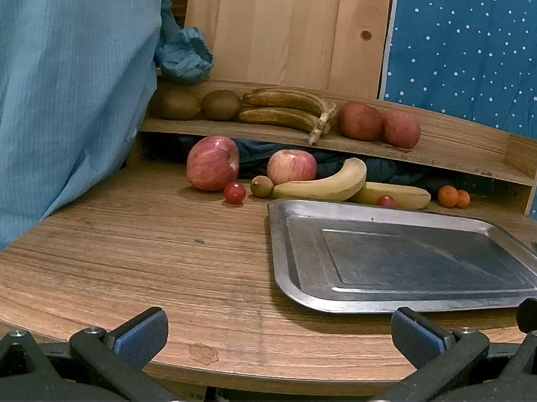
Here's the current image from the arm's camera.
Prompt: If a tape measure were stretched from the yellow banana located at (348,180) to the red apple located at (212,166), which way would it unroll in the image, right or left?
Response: left

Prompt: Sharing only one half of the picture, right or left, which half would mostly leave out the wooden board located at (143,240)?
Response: right

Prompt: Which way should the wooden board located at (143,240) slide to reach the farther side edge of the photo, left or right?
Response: right

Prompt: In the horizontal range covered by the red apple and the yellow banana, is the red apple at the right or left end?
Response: left

